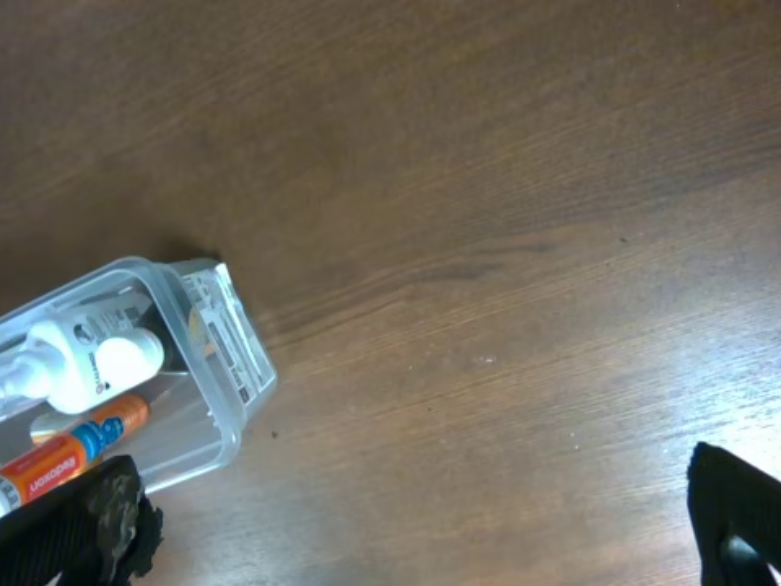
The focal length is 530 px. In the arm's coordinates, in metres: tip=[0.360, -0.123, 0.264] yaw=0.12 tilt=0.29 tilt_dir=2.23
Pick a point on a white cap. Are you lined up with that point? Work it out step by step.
White cap: at (129, 355)
Going straight down, the gripper lands at: (457, 271)
Error right in the image ~ -0.171 m
Error up in the image ~ -0.034 m
Image right, in the arm's axes = (cos(yaw), sin(yaw)) = (cos(0.12), sin(0.12)) = (0.993, 0.120)
Image up, in the arm's axes = (-sin(yaw), cos(yaw)) = (-0.120, 0.993)
Move = error right * image right + error up * image up = -0.171 * (0.993, 0.120) + (-0.034) * (-0.120, 0.993) = (-0.166, -0.054) m
Goal = tip + move = (0.360, -0.123) + (-0.166, -0.054) = (0.194, -0.177) m
Length of the move = sqrt((-0.166)**2 + (-0.054)**2) = 0.175 m
Lined up (within 0.02 m)? 0.175 >= 0.02, so no
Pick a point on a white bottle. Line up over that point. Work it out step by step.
White bottle: at (52, 373)
Going straight down, the gripper lands at: (457, 271)
Error right in the image ~ -0.226 m
Error up in the image ~ -0.049 m
Image right, in the arm's axes = (cos(yaw), sin(yaw)) = (cos(0.12), sin(0.12)) = (0.993, 0.120)
Image up, in the arm's axes = (-sin(yaw), cos(yaw)) = (-0.120, 0.993)
Move = error right * image right + error up * image up = -0.226 * (0.993, 0.120) + (-0.049) * (-0.120, 0.993) = (-0.219, -0.076) m
Goal = tip + move = (0.360, -0.123) + (-0.219, -0.076) = (0.141, -0.199) m
Length of the move = sqrt((-0.219)**2 + (-0.076)**2) = 0.232 m
Lined up before the move (within 0.02 m)? 0.232 >= 0.02, so no
